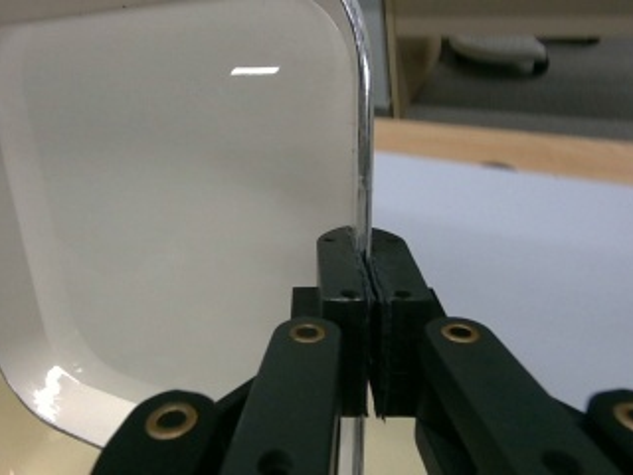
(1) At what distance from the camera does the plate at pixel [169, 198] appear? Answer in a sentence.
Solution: The camera is separated from the plate at pixel [169, 198] by 17.2 cm.
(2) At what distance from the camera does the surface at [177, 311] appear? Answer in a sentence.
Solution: The camera is separated from the surface at [177, 311] by 18.1 cm.
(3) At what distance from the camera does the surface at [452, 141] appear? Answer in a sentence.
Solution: The camera is separated from the surface at [452, 141] by 48.0 cm.
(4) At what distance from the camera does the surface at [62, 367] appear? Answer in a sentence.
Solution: The camera is separated from the surface at [62, 367] by 20.3 cm.
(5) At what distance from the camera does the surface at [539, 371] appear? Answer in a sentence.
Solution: The camera is separated from the surface at [539, 371] by 26.1 cm.
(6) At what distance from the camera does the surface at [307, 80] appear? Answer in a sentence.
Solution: The camera is separated from the surface at [307, 80] by 13.3 cm.
